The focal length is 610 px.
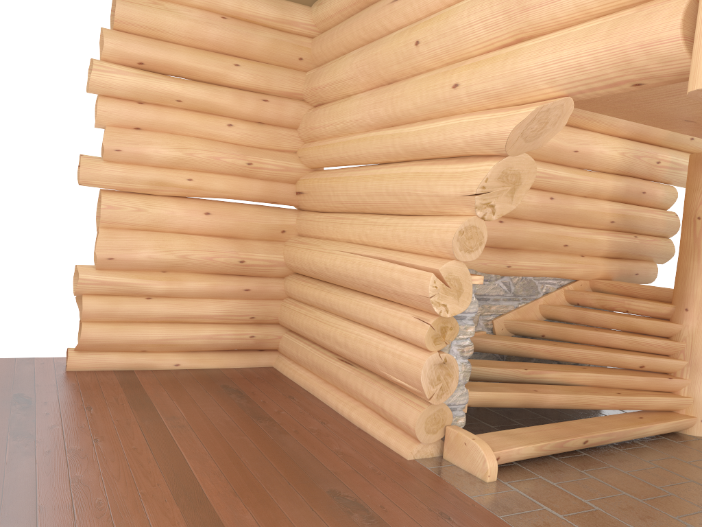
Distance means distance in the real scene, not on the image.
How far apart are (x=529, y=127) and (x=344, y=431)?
302 centimetres

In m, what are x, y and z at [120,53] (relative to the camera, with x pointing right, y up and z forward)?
(-2.39, 2.19, 6.32)

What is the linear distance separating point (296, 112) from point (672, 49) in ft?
15.7

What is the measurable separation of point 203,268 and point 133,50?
96.3 inches

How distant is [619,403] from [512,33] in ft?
12.2

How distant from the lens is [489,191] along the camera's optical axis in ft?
14.8

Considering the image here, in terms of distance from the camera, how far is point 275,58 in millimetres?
7132

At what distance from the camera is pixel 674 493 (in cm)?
469

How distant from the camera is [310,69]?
738cm

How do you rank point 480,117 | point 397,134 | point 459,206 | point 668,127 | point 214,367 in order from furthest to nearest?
point 214,367 > point 668,127 > point 397,134 > point 459,206 > point 480,117

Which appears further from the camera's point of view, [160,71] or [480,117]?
[160,71]

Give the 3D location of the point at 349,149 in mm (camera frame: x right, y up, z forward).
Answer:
(-11, 1164, 6236)

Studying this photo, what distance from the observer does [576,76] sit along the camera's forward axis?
12.0 feet

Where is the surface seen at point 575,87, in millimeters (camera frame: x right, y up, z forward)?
(1374, 1076, 3720)

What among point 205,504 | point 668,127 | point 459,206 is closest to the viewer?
point 205,504

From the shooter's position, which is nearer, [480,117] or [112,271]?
[480,117]

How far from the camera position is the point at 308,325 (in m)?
6.73

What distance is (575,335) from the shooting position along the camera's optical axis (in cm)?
664

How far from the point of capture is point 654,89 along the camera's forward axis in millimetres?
4537

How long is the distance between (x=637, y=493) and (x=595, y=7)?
11.5ft

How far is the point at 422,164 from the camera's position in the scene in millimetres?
5212

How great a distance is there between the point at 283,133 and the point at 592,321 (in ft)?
13.7
